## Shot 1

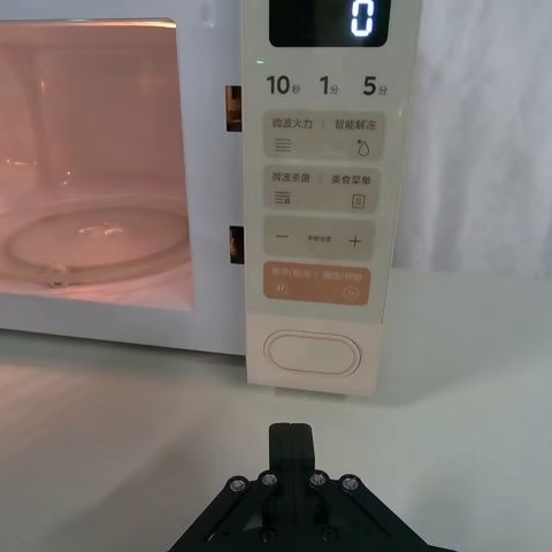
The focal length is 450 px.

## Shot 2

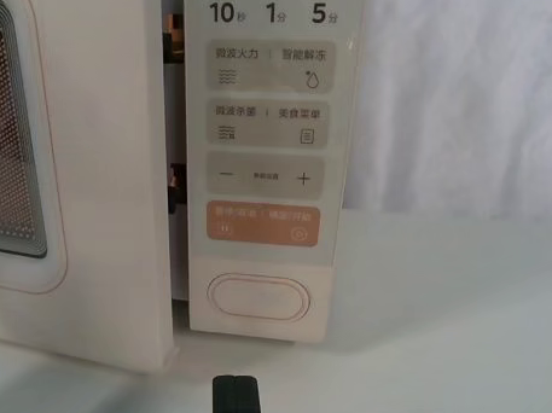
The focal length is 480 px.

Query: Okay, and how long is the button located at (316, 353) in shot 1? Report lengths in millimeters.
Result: I'd say 57 millimeters.
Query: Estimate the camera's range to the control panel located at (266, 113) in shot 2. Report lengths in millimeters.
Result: The control panel located at (266, 113) in shot 2 sits about 224 millimeters away.
